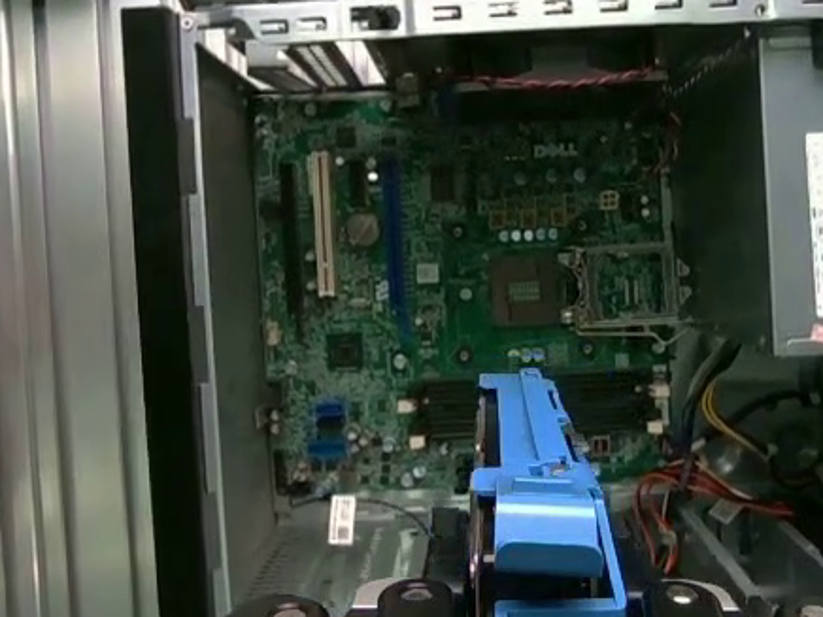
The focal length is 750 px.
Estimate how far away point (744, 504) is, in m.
0.411
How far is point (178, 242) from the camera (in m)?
0.293
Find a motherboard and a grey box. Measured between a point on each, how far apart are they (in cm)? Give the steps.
Motherboard: pixel (448, 244), depth ~ 45.0 cm
Grey box: pixel (750, 227), depth ~ 33.4 cm
Offset across the image ~ 14.2 cm
Depth offset = 45.0 - 33.4 = 11.6 cm
Total distance = sqrt(offset across the image**2 + depth offset**2) = sqrt(14.2**2 + 11.6**2) = 18.3 cm
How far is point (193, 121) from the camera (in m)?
0.298
